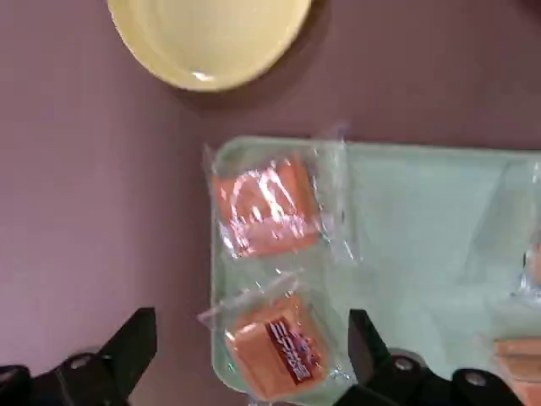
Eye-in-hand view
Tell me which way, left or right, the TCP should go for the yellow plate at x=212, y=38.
left

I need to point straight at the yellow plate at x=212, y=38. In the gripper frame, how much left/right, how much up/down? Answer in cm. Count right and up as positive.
[-4.7, 18.2]

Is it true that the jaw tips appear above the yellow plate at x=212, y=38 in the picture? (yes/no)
No

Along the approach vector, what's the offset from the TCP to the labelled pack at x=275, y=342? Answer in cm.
11.3

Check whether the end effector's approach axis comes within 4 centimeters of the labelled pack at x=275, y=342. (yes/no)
No

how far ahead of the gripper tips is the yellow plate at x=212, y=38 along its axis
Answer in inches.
6.1

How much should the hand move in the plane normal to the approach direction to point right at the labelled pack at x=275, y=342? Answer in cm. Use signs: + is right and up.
[0.9, -7.9]

